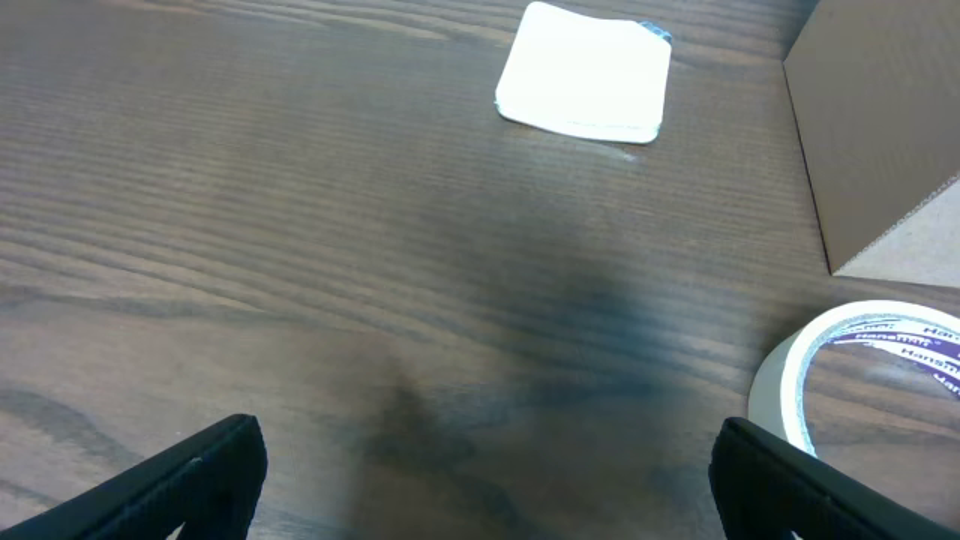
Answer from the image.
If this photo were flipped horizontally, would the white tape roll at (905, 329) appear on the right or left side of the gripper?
left
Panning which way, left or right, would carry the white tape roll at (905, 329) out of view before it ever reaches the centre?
left
